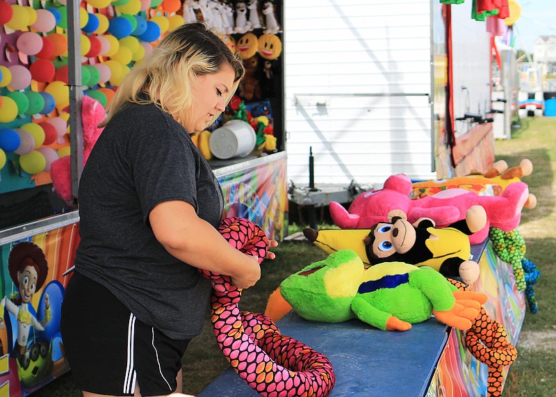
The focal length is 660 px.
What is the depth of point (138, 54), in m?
4.957
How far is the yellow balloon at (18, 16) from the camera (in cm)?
379.3
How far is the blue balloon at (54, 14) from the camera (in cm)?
401.6
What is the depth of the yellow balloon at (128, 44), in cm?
484.4
